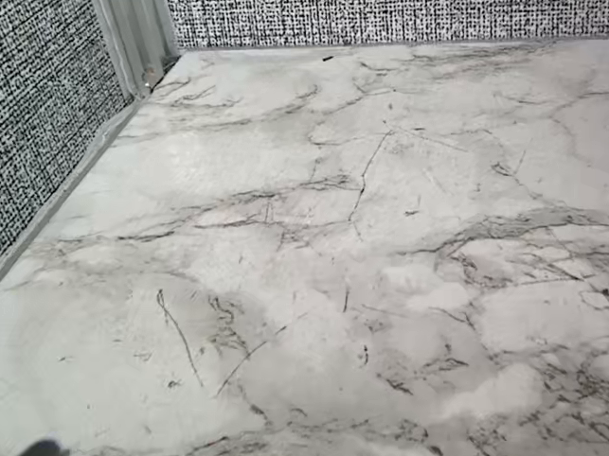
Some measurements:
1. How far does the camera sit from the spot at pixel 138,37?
0.517 m
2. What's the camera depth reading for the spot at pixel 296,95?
0.419 m
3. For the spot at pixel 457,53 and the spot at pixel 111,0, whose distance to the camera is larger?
the spot at pixel 111,0
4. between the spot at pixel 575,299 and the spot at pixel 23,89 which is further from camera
the spot at pixel 23,89
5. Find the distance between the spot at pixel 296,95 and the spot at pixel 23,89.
0.185 m
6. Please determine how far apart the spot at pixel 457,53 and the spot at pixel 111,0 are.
0.273 m
